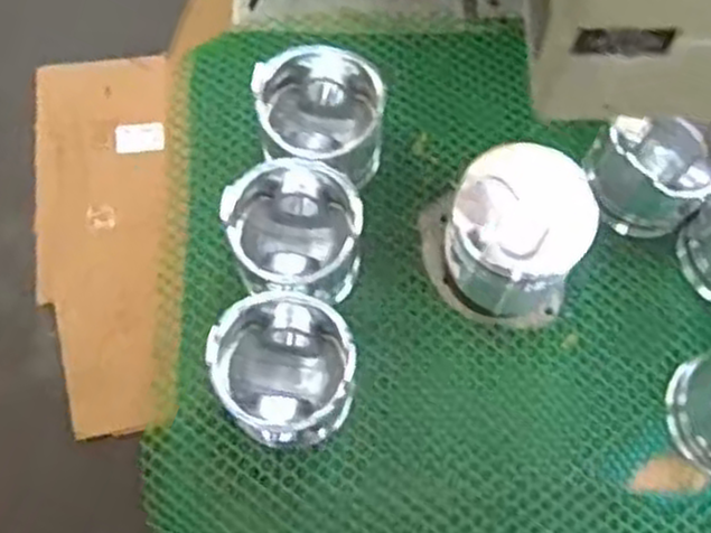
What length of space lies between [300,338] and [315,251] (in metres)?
0.080

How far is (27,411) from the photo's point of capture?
1450 mm

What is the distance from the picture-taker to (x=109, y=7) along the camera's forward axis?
2231mm

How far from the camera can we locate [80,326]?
4.772ft

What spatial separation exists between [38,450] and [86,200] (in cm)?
43.9

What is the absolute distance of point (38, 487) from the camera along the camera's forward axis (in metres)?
1.433

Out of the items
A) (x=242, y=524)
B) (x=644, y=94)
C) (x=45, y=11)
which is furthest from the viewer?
(x=45, y=11)

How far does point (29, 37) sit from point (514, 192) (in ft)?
5.596

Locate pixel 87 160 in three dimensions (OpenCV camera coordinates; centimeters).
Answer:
(-48.3, -19.1, 158.4)

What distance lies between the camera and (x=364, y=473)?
1.993 feet

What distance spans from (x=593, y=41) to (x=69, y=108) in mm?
1485

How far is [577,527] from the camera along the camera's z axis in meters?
0.601

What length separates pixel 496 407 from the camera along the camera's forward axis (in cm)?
62.4

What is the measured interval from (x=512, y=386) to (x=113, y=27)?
6.280 ft

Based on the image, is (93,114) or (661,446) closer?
(661,446)

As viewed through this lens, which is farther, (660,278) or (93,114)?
(93,114)

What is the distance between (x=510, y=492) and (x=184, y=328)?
265 millimetres

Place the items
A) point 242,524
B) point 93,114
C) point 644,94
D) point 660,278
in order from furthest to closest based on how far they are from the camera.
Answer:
point 93,114 → point 660,278 → point 242,524 → point 644,94

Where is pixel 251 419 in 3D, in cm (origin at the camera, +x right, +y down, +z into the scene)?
(-6.5, 9.6, 54.7)

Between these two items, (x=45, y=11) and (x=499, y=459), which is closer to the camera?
(x=499, y=459)

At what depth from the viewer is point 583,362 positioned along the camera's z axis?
0.637 metres

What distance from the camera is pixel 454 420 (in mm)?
620

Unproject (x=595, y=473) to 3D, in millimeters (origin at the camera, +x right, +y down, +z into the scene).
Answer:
(168, 145, 610)
